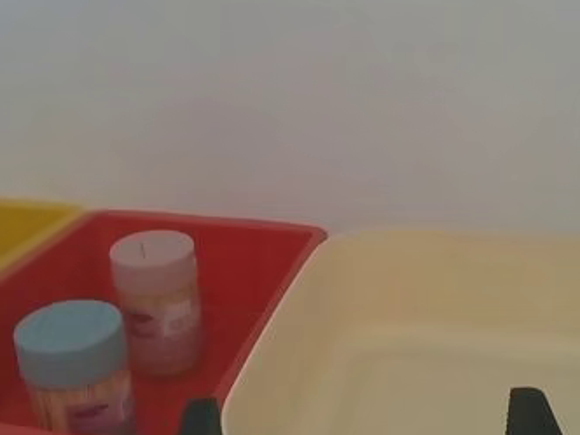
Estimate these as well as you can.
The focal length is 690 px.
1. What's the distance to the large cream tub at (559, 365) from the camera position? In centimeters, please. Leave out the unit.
42
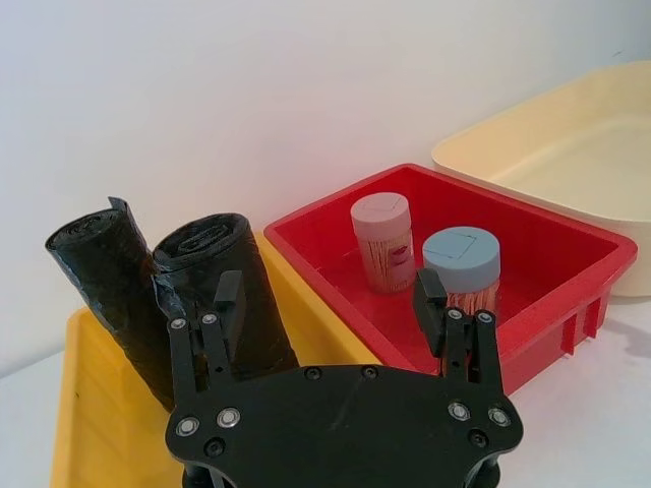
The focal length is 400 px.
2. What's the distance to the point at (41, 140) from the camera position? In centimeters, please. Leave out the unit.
34
